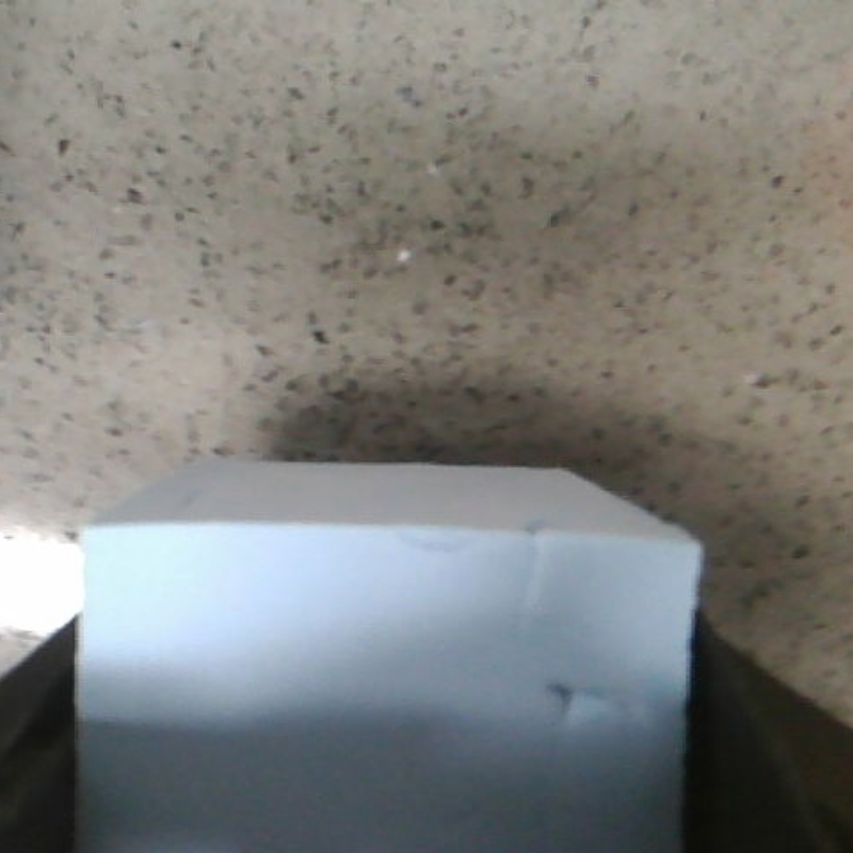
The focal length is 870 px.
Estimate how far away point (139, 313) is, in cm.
16.9
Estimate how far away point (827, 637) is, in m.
0.173
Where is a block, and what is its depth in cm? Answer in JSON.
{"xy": [345, 658], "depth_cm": 8.6}
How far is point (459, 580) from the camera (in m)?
0.086
